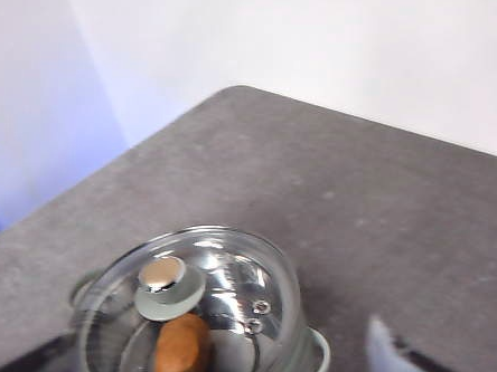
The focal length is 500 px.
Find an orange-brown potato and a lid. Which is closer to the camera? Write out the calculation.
Orange-brown potato: at (183, 349), depth ≈ 50.8 cm
Lid: at (217, 273), depth ≈ 58.0 cm
Depths: 50.8 < 58.0
Answer: orange-brown potato
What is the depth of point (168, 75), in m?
1.29
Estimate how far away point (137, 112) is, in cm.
153.1
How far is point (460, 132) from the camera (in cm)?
79.3
